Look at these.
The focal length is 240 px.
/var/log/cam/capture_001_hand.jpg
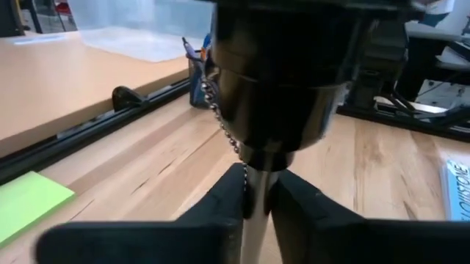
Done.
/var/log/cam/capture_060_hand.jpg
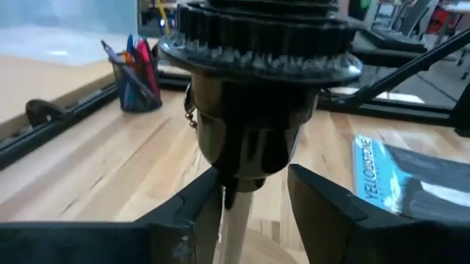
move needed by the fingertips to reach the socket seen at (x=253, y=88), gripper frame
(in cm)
Left by 0.5 cm / up by 4.5 cm / back by 2.9 cm
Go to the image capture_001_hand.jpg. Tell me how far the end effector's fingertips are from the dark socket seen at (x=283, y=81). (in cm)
6.1 cm
